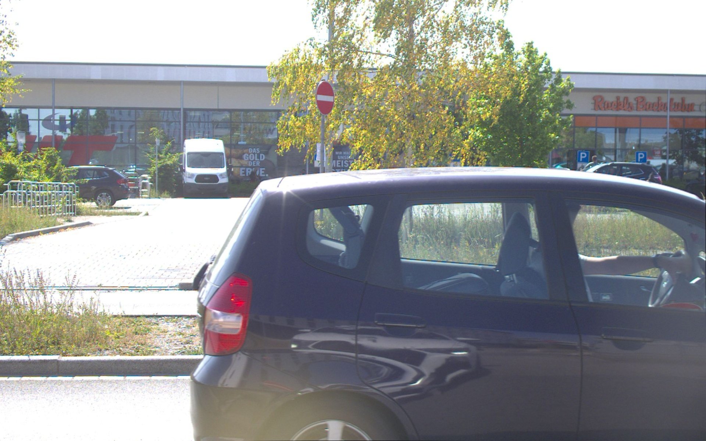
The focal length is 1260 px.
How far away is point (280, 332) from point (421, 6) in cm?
1780

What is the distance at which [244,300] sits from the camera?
5119mm

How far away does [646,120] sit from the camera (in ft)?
232

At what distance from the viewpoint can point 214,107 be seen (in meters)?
68.2

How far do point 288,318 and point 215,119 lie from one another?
6378 centimetres

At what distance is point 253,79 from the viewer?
63.9 metres

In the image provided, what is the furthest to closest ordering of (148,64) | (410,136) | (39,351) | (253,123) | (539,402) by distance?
(253,123)
(148,64)
(410,136)
(39,351)
(539,402)

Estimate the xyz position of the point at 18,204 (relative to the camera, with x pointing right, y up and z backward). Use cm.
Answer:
(-828, 28, -3144)

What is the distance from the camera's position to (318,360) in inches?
199

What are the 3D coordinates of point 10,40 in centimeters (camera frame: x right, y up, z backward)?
(-652, 334, -2417)

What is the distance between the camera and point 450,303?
16.8 feet

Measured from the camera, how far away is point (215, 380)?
5077mm

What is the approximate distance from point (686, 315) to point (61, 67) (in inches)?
2376

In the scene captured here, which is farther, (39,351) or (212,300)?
(39,351)

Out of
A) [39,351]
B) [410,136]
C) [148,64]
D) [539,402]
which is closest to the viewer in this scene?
[539,402]

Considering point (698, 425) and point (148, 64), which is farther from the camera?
point (148, 64)

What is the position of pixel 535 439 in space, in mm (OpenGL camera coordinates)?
(740, -888, -5035)

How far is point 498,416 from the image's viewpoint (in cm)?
505

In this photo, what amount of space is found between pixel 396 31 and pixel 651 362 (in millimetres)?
18345

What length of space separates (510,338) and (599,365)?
14.5 inches

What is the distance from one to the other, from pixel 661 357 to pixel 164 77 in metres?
59.9

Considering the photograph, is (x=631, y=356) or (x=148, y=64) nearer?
(x=631, y=356)

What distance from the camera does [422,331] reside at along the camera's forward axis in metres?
5.06
